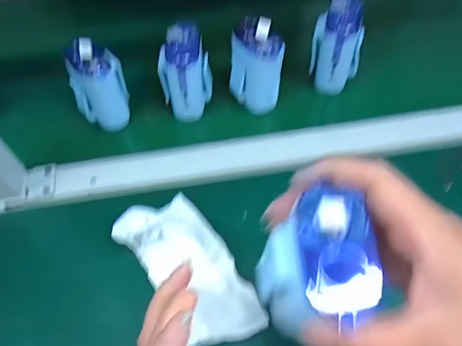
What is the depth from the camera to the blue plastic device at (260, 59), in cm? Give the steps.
Edges: (260, 16), (256, 115)
Physical span parallel to the image plane ≈ 11.4 cm
Span in pixels = √((260 − 256)² + (115 − 16)²) = 99 px
Focal length ≈ 370 px
Depth = focal length × physical span / span in pixels = 370 × 11.4 / 99 = 42.6 cm
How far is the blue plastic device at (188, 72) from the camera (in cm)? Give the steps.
Edges: (175, 23), (194, 121)
Physical span parallel to the image plane ≈ 11.4 cm
Span in pixels = √((194 − 175)² + (121 − 23)²) = 100 px
Depth = focal length × physical span / span in pixels = 370 × 11.4 / 100 = 42.2 cm
